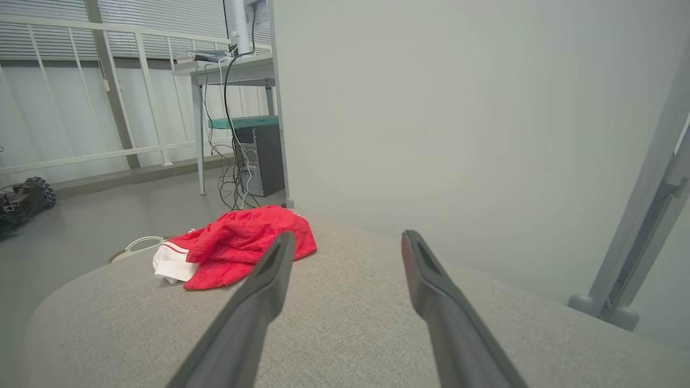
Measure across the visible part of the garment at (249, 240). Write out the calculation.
Physical size ≈ 17.0 cm
Opposite edges: (189, 262), (305, 220)
Size in the image = sqrt((305 - 189)^2 + (262 - 220)^2) = 123 px
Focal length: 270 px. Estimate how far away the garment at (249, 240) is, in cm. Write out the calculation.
Distance from the camera = focal length * physical size / size in the image = 270 * 17.0 / 123 = 37.3 cm
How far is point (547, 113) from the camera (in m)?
0.477
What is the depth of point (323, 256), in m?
0.425
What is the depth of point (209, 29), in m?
1.644
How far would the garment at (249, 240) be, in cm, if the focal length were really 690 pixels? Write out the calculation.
Distance from the camera = focal length * physical size / size in the image = 690 * 17.0 / 123 = 95.4 cm
